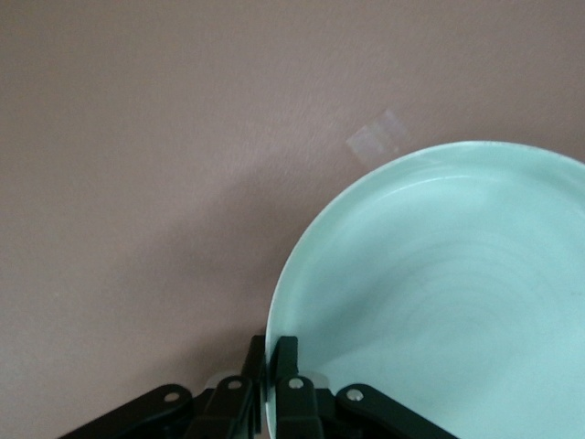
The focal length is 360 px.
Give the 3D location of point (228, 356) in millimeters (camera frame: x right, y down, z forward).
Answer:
(-31, 63, 168)

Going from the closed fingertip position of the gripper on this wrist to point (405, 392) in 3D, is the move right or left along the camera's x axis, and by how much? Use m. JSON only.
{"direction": "right", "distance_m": 0.061}

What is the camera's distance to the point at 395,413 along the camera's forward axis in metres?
0.100

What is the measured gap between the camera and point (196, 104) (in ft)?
0.521

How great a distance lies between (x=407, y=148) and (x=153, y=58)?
0.396 feet

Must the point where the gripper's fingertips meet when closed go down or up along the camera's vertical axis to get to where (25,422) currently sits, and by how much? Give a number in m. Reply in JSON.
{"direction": "down", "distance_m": 0.035}

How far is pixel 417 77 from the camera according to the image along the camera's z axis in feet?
0.510

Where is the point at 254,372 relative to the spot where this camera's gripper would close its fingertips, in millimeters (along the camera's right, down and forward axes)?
(-5, -7, -34)

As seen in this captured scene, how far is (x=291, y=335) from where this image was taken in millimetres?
160

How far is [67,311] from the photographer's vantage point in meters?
0.168

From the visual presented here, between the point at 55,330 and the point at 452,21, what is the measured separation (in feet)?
0.760

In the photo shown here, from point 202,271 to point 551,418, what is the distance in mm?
171

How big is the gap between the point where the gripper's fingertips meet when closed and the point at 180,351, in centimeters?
4.4

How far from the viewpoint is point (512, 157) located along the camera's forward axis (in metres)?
0.146

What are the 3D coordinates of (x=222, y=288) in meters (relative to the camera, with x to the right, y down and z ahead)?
(-0.034, 0.030, 0.165)

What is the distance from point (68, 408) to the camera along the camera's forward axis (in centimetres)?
17.1

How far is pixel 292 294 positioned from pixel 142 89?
11.5 cm

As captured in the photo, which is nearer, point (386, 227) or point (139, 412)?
point (139, 412)

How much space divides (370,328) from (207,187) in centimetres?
9.9

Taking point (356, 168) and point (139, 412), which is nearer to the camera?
point (139, 412)

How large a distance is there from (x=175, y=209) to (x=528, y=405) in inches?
7.20

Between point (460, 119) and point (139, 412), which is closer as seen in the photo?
point (139, 412)

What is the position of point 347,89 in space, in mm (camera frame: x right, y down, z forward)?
(23, -60, 157)

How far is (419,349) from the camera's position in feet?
0.531

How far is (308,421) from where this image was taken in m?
0.091
